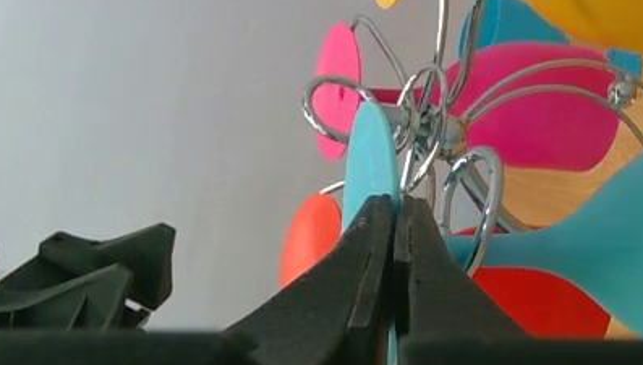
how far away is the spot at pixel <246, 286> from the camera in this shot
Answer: 940mm
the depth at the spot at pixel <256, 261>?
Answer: 937mm
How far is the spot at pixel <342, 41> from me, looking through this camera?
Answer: 378mm
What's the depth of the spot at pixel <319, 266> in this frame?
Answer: 103mm
